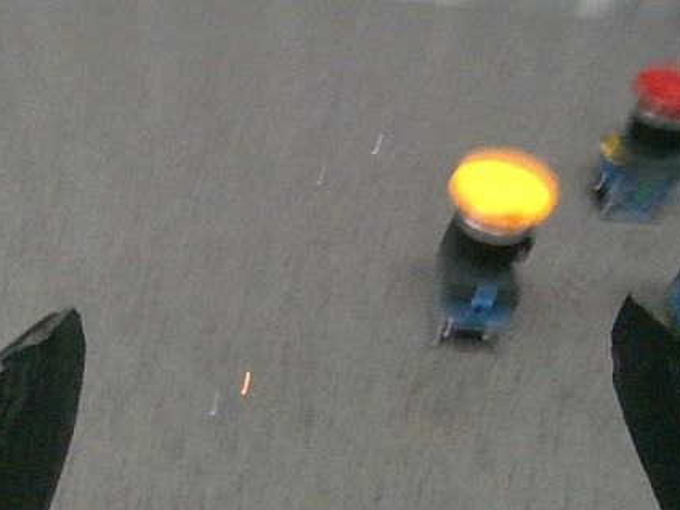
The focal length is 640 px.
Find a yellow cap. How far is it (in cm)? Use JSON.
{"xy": [505, 191], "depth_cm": 23.2}
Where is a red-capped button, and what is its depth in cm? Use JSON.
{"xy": [675, 90], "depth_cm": 31.1}
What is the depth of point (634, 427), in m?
0.093
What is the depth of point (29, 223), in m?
0.331
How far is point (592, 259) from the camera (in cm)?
32.3
